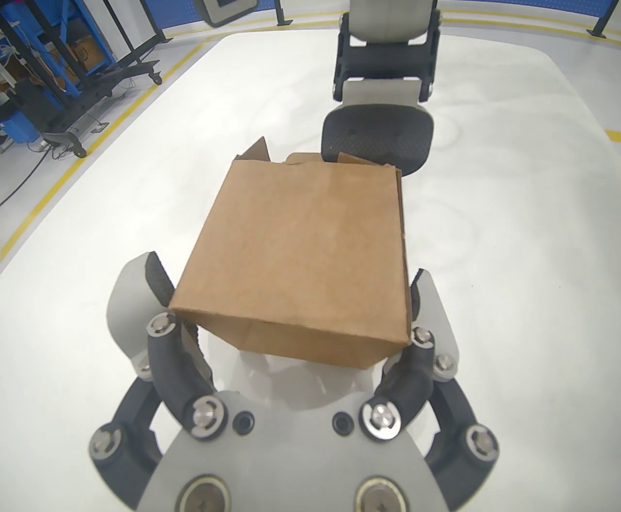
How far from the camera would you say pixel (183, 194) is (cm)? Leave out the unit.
22.9

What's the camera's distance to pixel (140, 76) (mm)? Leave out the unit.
2103

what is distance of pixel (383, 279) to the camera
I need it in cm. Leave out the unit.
8.2

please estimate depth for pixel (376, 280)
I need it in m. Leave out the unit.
0.082

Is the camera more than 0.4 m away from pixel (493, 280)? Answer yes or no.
no

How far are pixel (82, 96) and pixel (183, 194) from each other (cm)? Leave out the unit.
244.3

